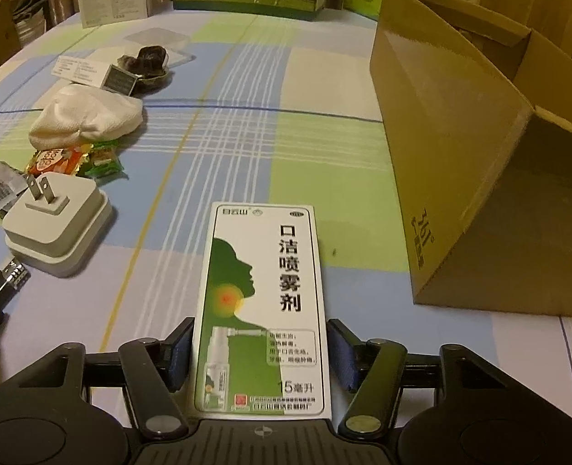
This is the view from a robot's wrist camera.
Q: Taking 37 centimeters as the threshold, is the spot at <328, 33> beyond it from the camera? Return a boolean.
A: true
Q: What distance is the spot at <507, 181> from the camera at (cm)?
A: 11.4 centimeters
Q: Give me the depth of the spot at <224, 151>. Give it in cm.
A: 26.2 centimeters
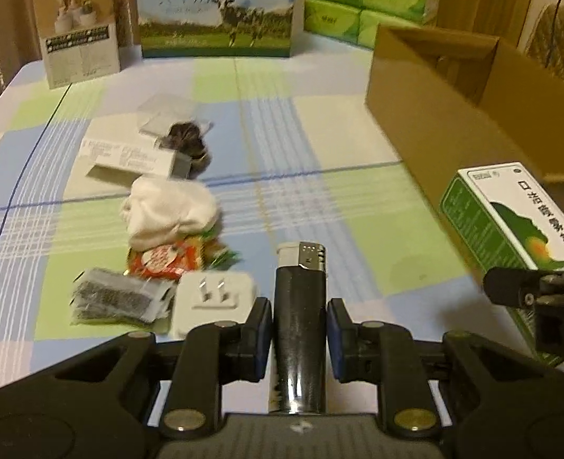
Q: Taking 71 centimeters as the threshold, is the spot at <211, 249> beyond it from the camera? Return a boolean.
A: false
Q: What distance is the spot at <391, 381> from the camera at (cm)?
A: 7.5 centimeters
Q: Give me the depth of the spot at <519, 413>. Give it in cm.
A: 5.6 centimeters
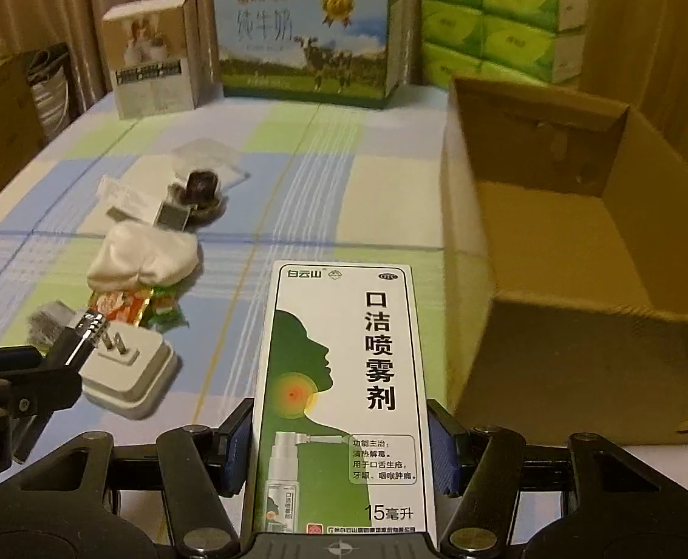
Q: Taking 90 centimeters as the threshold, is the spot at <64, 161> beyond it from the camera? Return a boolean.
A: false
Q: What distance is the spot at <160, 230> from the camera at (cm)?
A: 38.9 centimeters
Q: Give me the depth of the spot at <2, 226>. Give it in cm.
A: 45.8 centimeters
